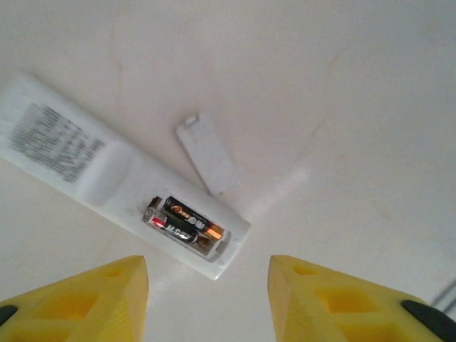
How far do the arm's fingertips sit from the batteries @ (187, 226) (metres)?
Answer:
Approximately 0.12 metres
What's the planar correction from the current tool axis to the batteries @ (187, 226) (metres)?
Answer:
Left by 0.01 metres, then down by 0.06 metres
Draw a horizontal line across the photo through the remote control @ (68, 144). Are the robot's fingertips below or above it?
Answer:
Below
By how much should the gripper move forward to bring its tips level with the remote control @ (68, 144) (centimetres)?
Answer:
Approximately 10 centimetres
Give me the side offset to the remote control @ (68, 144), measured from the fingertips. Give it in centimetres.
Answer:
Left by 8 centimetres
